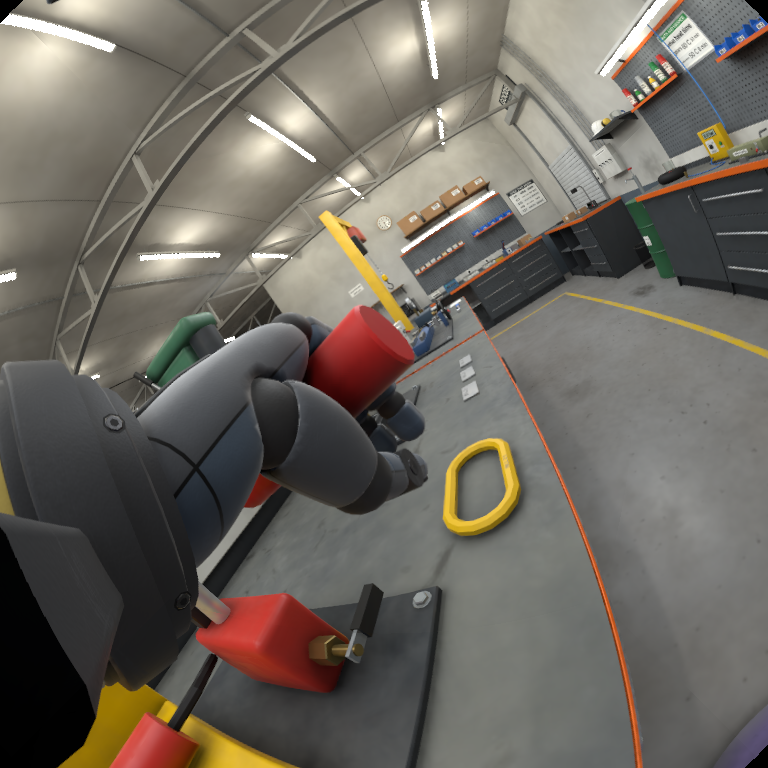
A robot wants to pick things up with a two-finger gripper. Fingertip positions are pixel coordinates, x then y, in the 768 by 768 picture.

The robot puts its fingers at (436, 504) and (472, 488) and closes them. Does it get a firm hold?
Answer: Yes

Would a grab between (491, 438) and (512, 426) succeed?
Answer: No

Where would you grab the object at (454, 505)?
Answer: [[497, 477], [524, 464]]

